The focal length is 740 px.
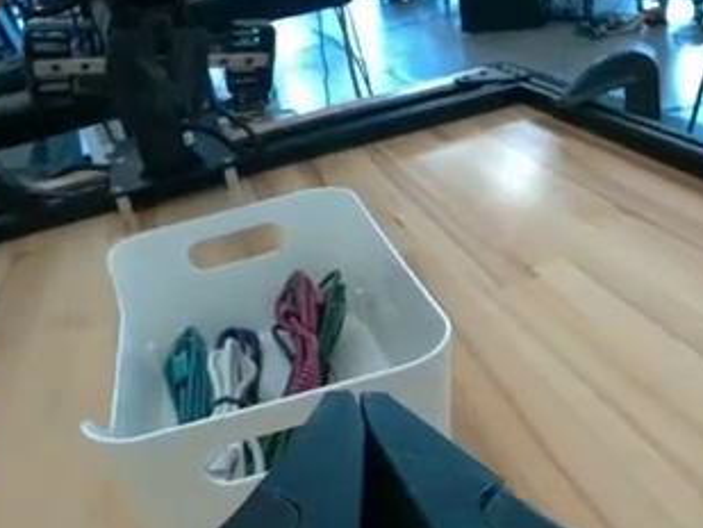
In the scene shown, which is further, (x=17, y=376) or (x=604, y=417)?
(x=17, y=376)

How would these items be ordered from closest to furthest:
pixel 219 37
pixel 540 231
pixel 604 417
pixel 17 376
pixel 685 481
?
pixel 685 481 → pixel 604 417 → pixel 17 376 → pixel 540 231 → pixel 219 37

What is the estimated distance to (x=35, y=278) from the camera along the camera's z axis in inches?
23.16

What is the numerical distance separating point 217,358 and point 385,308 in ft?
0.293

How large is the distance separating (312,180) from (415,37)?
4722 millimetres

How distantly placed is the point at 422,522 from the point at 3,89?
1.178 metres

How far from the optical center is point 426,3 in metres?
5.736

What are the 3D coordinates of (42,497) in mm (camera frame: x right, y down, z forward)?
(-151, 114, 341)

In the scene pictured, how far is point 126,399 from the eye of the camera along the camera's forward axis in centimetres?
31.2

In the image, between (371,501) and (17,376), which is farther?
(17,376)

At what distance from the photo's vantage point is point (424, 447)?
84 millimetres

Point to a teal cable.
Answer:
(187, 378)

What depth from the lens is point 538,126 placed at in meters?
0.705

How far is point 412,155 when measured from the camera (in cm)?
69.1

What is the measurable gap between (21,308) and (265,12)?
673mm

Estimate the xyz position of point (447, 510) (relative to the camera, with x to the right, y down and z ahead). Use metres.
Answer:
(0.009, 0.023, 0.069)

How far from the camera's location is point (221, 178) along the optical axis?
71.0 centimetres

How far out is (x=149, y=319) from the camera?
40.6cm
